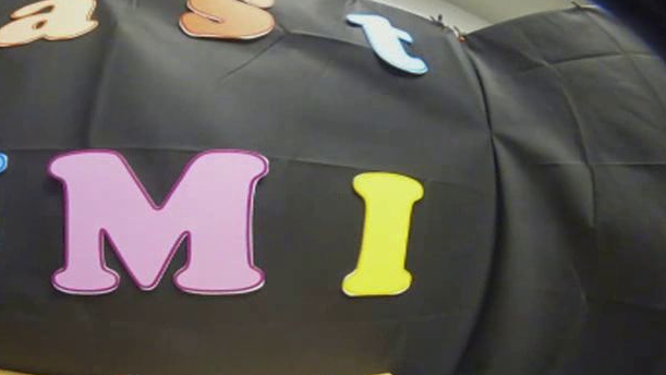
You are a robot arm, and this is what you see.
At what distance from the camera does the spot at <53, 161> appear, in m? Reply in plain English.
Looking through the camera, the spot at <53, 161> is about 0.401 m away.
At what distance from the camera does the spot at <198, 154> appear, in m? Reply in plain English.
Looking through the camera, the spot at <198, 154> is about 0.521 m away.
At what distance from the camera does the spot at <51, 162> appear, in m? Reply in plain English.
Looking through the camera, the spot at <51, 162> is about 0.400 m away.
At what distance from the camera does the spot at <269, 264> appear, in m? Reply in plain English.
Looking through the camera, the spot at <269, 264> is about 0.568 m away.
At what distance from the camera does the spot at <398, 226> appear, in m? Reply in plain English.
Looking through the camera, the spot at <398, 226> is about 0.693 m away.
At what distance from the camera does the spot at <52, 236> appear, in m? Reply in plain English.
Looking through the camera, the spot at <52, 236> is about 0.396 m away.
